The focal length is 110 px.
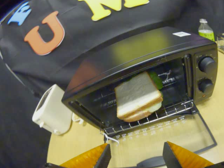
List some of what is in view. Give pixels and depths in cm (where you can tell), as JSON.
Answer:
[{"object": "sandwich", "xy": [138, 97], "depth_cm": 23.5}, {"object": "lowered door", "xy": [169, 136], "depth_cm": 22.3}, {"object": "toaster oven", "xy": [142, 74], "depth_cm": 29.2}, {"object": "rack", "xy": [152, 116]}]

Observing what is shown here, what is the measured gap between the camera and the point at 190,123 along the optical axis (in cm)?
21.8

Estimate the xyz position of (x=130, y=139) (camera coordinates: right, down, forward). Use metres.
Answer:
(0.047, 0.175, 0.276)

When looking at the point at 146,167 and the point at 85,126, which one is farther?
the point at 85,126

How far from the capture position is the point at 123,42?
336 millimetres

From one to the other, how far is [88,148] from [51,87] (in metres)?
0.370

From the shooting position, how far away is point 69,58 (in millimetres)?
690

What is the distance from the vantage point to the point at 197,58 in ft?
0.497

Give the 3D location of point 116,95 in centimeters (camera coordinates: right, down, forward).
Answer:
(1.1, 3.2, 28.3)

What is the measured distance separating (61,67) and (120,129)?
0.642m

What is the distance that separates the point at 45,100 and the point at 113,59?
36.0cm

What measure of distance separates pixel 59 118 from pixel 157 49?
460mm

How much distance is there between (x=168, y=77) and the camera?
1.058 ft

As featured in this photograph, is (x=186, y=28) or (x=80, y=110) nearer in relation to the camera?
(x=80, y=110)

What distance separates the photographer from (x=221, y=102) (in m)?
0.198

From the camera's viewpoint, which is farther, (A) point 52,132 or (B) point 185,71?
(A) point 52,132

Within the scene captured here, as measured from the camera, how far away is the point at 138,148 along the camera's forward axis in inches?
9.53

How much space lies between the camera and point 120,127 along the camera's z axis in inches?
10.80
